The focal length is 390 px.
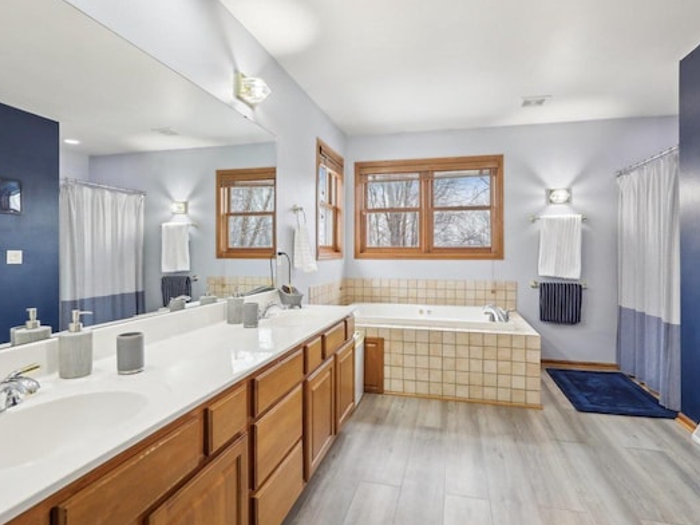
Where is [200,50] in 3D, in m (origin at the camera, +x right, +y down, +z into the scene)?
(-0.75, -1.06, 1.97)

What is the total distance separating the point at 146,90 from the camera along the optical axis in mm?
1702

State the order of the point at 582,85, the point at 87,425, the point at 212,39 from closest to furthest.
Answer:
the point at 87,425 → the point at 212,39 → the point at 582,85

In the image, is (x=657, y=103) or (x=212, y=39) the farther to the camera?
(x=657, y=103)

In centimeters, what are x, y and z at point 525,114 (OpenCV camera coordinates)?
(174, -147, 390)

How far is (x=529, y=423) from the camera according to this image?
2.79 meters

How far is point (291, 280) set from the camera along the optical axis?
299 cm

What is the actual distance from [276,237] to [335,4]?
1431 millimetres

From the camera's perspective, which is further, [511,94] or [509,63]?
[511,94]

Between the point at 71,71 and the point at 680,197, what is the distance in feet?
11.8

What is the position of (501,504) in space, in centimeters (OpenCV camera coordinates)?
(73, 117, 191)

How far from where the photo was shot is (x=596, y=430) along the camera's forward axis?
2.68m

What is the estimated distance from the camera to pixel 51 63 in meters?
1.30

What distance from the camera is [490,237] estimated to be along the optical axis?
440cm

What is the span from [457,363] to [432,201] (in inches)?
78.8

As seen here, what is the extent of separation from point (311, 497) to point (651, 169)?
3621mm

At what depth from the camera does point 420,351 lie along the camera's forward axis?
3304 mm

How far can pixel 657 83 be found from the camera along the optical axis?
125 inches

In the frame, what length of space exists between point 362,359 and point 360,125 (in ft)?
8.14

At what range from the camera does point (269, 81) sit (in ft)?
8.87

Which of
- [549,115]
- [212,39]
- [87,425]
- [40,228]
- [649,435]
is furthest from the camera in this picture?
[549,115]

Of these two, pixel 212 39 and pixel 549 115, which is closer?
pixel 212 39

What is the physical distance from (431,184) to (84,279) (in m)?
3.75
